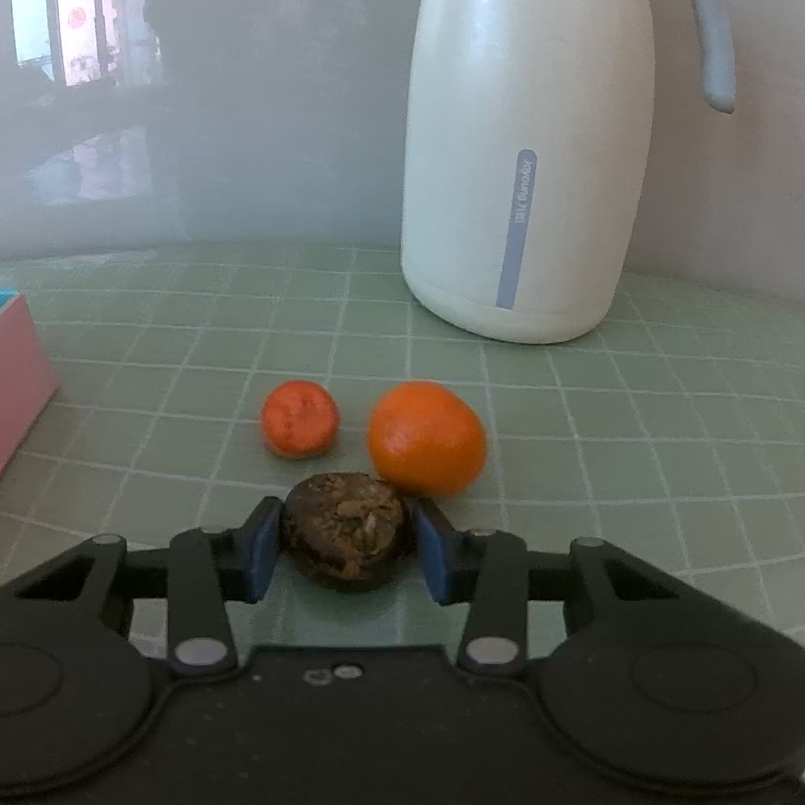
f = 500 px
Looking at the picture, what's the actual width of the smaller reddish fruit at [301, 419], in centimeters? Somewhere near 3.1 centimeters.
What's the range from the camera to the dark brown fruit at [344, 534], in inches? Roughly 4.8 inches from the viewpoint.
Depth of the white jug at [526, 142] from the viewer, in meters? 0.178 meters or so.
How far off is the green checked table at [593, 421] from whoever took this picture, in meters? It's roughly 0.202 meters from the lens.
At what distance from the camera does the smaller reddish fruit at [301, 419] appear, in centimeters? 18.3 centimeters, roughly.
